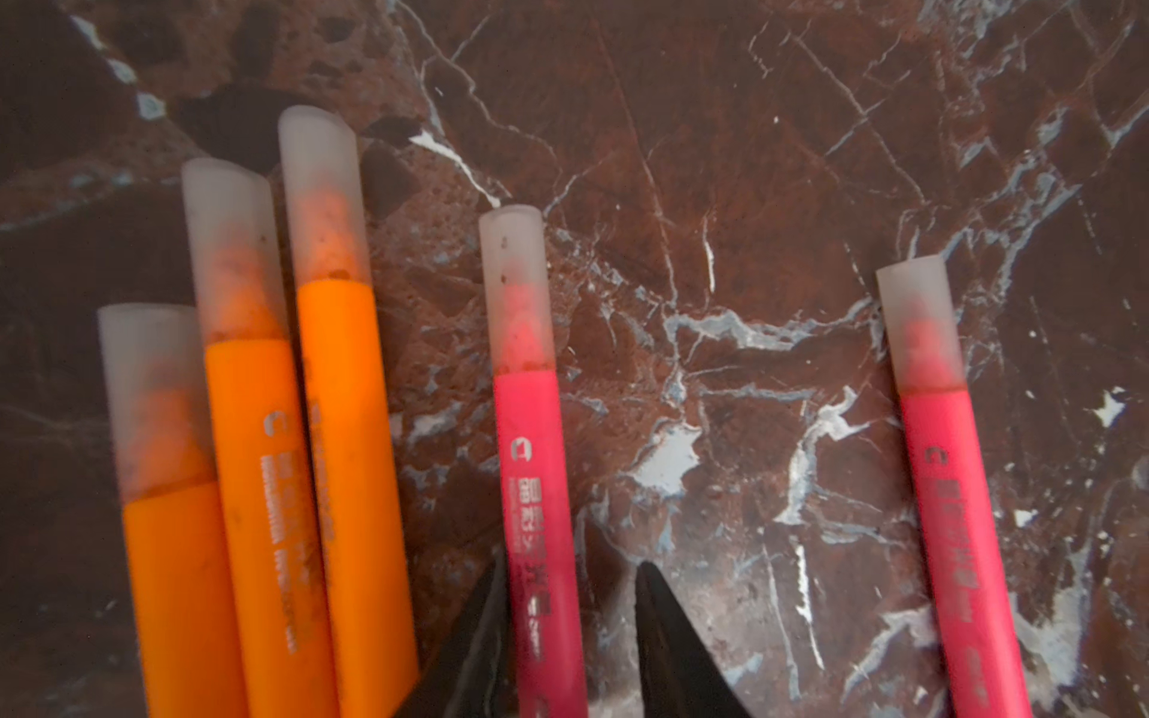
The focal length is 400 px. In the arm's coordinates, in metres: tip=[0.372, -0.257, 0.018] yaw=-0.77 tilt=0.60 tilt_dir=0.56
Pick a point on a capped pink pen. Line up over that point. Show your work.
Capped pink pen: pixel (534, 473)
Going straight down, the gripper lands at: (569, 590)
Error right in the picture ≈ -0.009 m
Error up in the picture ≈ 0.026 m
Picture right, in the arm's axes = (cos(yaw), sin(yaw)) = (cos(-0.77), sin(-0.77)) = (0.718, -0.696)
Picture up, in the arm's axes = (-sin(yaw), cos(yaw)) = (0.696, 0.718)
Move = error right * picture right + error up * picture up = -0.009 * (0.718, -0.696) + 0.026 * (0.696, 0.718) = (0.012, 0.025) m
Goal = tip + move = (0.372, -0.257) + (0.012, 0.025) = (0.384, -0.232) m
Distance to move = sqrt(0.012^2 + 0.025^2) = 0.028 m
Lined up before moving (within 0.02 m)? 0.028 >= 0.02, so no
